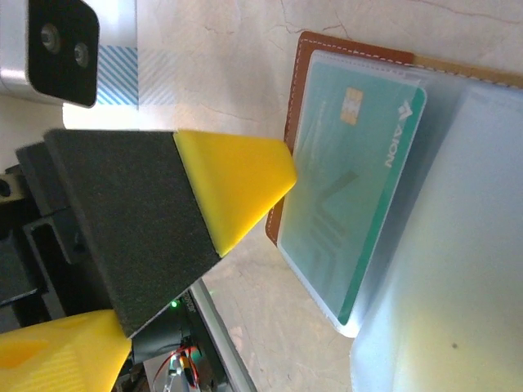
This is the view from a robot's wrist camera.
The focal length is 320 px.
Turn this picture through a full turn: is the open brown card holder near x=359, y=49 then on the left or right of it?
Right
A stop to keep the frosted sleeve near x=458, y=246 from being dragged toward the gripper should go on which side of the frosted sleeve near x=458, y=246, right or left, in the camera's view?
Left
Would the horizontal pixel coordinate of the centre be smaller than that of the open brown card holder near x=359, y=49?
Yes
